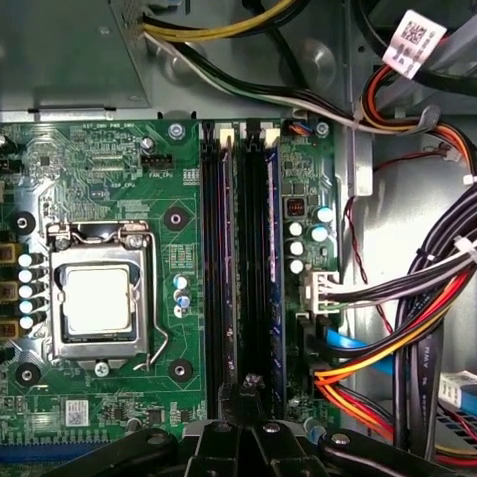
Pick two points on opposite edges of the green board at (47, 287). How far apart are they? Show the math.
Physical size ≈ 15.8 cm
Edges: (44, 124), (51, 442)
Apparent size = √((51 - 44)² + (442 - 124)²) = 318 px
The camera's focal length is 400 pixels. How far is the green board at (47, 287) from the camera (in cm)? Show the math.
Distance from the camera = focal length × physical size / apparent size = 400 × 15.8 / 318 = 19.9 cm
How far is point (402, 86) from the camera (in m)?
0.154
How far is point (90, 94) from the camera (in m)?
0.185
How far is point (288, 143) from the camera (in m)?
0.199
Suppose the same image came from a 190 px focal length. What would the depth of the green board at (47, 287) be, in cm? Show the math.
Distance from the camera = focal length × physical size / apparent size = 190 × 15.8 / 318 = 9.4 cm
